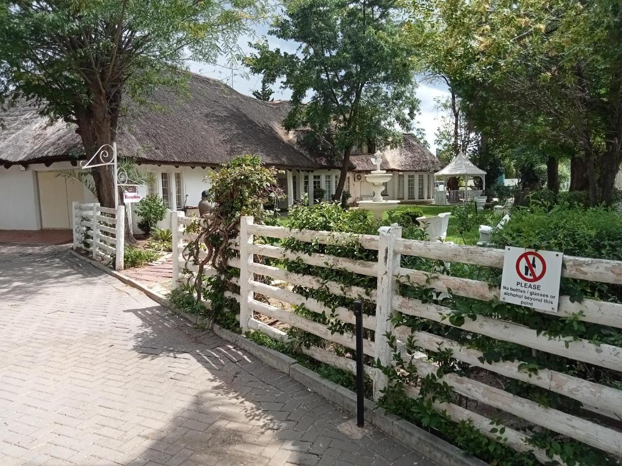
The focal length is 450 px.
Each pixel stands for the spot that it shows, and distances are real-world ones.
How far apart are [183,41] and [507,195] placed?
22.4 metres

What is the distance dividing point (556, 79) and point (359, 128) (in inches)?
499

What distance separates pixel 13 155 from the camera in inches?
619

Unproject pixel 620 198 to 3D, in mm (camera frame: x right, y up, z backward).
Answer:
(9453, 1067, -13805)

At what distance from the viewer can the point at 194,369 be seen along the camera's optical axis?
4.84 meters

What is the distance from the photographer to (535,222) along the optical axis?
2.80 meters

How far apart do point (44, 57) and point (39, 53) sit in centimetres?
12

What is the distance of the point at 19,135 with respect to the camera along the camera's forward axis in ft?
54.6

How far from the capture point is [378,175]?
10.8 metres

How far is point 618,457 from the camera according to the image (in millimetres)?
2615

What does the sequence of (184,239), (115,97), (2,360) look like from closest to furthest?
(2,360) → (184,239) → (115,97)

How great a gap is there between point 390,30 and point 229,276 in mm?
19329

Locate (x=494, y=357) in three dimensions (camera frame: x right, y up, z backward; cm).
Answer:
(112, -76, -277)

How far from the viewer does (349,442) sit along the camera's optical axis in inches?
130

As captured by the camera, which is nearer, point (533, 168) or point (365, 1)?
point (365, 1)

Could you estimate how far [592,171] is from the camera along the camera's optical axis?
12.4 metres

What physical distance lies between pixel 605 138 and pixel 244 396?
42.6 feet

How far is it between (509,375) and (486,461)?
0.60m

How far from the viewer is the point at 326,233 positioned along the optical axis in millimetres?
4145

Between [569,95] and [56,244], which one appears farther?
[56,244]

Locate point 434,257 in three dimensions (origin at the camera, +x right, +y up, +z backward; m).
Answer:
(0.87, -0.17, -3.20)

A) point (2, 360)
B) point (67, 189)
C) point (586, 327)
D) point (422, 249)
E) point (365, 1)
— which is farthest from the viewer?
point (365, 1)

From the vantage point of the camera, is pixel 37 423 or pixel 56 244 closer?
pixel 37 423
